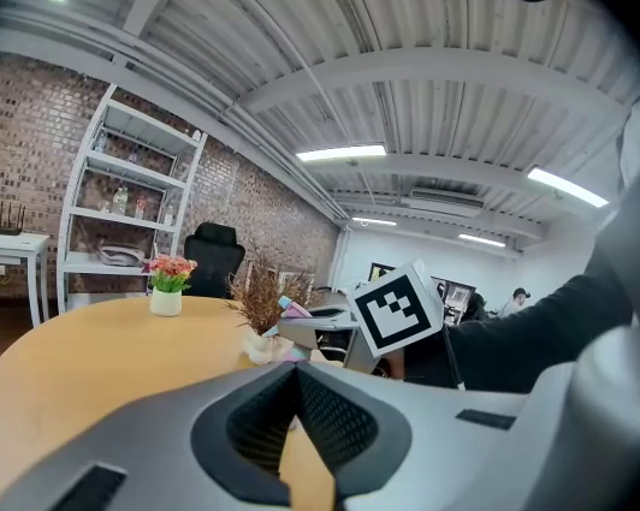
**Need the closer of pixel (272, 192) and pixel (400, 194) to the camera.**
In this photo, of pixel (272, 192) and pixel (400, 194), the one closer to the camera is pixel (272, 192).

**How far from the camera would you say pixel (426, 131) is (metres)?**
Relative to the camera, pixel (426, 131) sits at a depth of 2.25 meters.

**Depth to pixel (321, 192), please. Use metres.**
Along the camera's viewing axis, pixel (321, 192) is 4.34 meters out.

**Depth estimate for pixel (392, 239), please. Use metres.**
Pixel (392, 239) sits 5.24 meters from the camera.

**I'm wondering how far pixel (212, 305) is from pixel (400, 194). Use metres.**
Measured point to point, pixel (400, 194) and pixel (212, 305) are 4.47 meters apart.

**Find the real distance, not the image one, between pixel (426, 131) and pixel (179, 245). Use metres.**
The distance from pixel (426, 131) to pixel (179, 245) is 3.80 meters.

